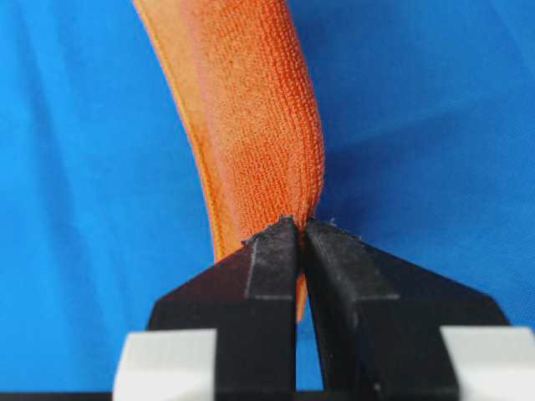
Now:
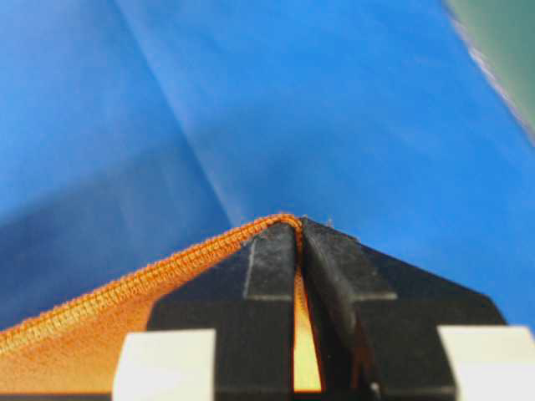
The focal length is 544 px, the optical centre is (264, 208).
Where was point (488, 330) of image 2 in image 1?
on the gripper
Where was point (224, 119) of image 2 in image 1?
out of view
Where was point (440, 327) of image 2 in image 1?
on the gripper
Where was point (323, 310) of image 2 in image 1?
on the gripper
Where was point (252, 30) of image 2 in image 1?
out of view
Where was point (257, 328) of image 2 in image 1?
on the gripper
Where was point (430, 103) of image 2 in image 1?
out of view
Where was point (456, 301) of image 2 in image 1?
on the gripper
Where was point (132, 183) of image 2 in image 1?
[483, 30]
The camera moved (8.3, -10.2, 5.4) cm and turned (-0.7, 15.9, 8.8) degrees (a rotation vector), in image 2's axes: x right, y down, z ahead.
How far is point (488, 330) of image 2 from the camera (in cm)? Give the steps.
Match in image 1: it moves with the camera, so can't triangulate
Estimated depth: about 7.9 cm
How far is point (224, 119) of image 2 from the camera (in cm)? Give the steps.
Match in image 1: out of view, so can't triangulate
Estimated depth: about 28.1 cm
